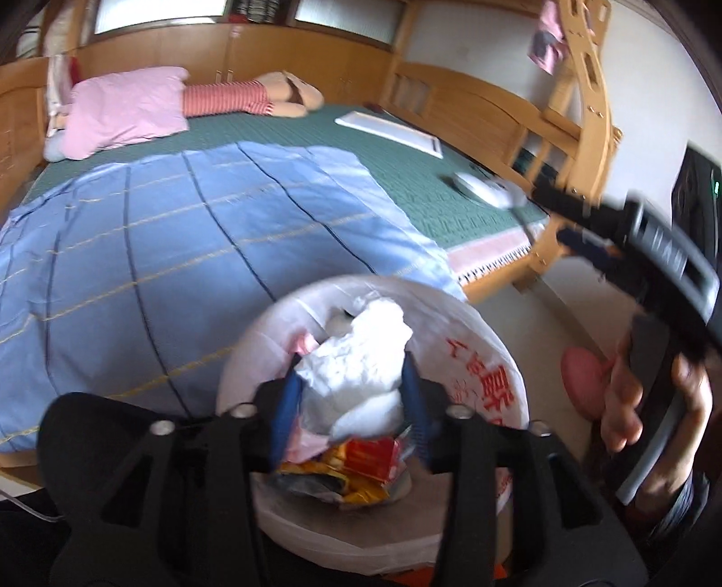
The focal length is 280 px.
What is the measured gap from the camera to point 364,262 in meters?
0.45

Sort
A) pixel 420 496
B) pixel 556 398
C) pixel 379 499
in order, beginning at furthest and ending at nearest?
pixel 556 398, pixel 420 496, pixel 379 499

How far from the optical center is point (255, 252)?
400 millimetres

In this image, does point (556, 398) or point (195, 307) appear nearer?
point (195, 307)

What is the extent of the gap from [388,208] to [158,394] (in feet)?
1.82

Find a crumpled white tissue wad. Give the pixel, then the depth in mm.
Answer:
(361, 366), 107 mm

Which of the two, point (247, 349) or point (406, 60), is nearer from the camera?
point (247, 349)

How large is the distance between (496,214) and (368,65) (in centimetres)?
141.6

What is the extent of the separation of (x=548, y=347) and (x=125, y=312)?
54.45 inches

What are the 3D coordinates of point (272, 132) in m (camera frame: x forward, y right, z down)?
(0.828, -0.269, -0.550)

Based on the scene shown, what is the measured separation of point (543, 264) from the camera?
0.74 m

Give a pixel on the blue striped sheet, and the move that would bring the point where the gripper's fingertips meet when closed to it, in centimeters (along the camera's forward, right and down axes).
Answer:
[158, 253], offset (22.0, -29.4, -9.2)

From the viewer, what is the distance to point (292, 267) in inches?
15.73

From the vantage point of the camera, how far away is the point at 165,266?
33.9cm

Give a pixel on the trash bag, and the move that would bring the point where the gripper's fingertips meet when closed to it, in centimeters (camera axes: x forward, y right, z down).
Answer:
(479,357), offset (14.2, 14.0, 3.7)

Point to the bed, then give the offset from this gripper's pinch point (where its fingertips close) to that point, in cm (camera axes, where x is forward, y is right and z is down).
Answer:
[406,181], offset (63.1, 16.7, -35.7)

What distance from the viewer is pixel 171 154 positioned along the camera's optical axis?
1.910 ft

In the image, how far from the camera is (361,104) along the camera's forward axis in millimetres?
1609

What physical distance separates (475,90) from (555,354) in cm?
136.3

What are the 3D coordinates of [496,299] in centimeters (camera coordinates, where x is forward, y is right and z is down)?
(112.7, 65.8, 3.9)

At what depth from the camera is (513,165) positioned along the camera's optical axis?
1.09 meters
